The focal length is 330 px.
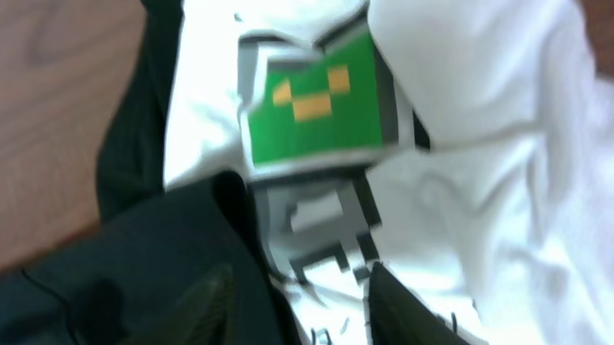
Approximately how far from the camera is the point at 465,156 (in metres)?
0.122

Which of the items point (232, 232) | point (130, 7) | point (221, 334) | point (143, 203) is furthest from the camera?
point (130, 7)

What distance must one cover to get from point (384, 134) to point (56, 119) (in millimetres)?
229

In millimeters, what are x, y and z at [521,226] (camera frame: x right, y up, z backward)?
(77, -19, -117)

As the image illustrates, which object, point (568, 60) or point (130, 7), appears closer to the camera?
point (568, 60)

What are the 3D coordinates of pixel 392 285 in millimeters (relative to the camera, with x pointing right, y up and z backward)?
(20, -27, -78)

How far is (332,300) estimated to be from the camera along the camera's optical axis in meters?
0.132

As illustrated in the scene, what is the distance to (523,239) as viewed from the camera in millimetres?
116

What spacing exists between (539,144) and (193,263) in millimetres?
160

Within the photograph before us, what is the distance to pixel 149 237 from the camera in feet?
0.573

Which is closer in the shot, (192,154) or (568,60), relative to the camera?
(568,60)

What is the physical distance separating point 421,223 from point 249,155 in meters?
0.080

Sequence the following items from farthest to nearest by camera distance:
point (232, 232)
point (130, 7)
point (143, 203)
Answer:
point (130, 7) > point (143, 203) > point (232, 232)

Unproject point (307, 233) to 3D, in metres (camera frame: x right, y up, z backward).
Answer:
(0.000, -0.025, -0.132)

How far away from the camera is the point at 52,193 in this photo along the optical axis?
21.9 cm

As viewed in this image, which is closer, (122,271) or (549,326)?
(549,326)

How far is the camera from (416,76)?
12.8 centimetres

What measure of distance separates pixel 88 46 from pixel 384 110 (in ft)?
0.699

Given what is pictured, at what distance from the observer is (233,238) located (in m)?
0.155

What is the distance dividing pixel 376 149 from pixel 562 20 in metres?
0.077

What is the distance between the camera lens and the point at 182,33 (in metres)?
0.179

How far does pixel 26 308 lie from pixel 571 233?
11.86 inches

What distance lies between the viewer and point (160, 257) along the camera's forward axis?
174 mm
